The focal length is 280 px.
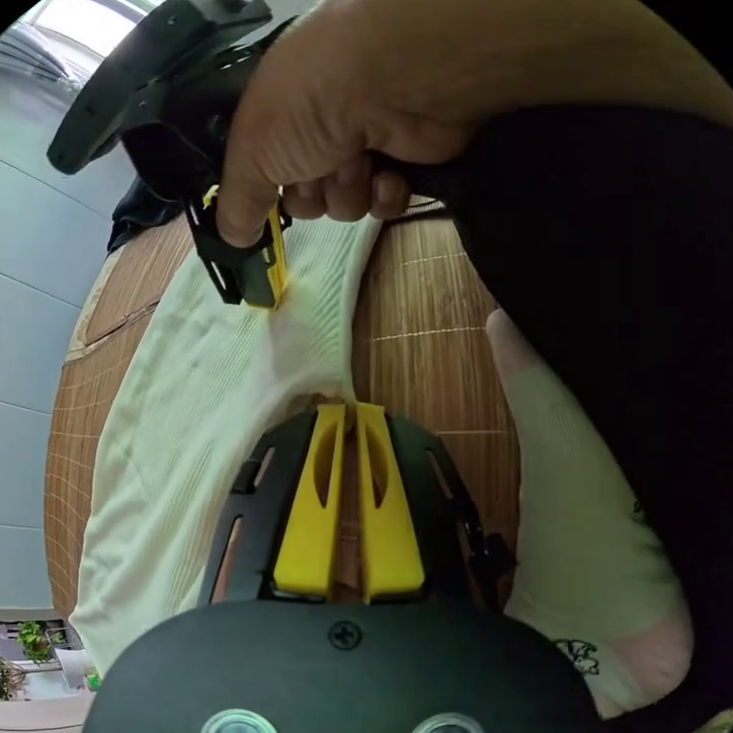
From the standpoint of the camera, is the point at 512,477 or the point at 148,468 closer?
the point at 512,477

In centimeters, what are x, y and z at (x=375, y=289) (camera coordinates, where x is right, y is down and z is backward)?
(0.7, -6.4, -23.5)

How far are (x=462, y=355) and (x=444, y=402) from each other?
34 millimetres

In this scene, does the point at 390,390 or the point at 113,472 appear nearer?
the point at 390,390

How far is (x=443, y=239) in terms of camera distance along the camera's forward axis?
0.229 m

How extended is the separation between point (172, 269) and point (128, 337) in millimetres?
166

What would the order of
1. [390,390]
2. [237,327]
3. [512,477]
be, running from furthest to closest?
[237,327], [390,390], [512,477]

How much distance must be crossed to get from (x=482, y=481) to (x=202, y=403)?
0.245m

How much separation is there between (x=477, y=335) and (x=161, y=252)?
678 mm

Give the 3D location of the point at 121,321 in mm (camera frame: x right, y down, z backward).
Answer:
(-549, -126, -503)

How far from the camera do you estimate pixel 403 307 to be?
21.9 centimetres

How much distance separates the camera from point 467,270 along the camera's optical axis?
210 mm

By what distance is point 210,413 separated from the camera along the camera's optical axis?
0.766 feet

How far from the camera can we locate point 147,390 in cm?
29.4

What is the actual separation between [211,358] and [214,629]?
261mm

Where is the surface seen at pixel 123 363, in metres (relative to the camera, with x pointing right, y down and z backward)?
(-0.459, -0.023, -0.422)

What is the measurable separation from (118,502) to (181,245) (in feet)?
1.543

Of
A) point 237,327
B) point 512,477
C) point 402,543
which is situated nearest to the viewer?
point 402,543

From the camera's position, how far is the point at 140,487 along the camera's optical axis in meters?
0.247

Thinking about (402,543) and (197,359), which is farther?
(197,359)

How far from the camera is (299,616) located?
4.1cm

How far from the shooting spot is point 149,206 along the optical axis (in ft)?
2.126

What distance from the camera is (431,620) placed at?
0.136ft
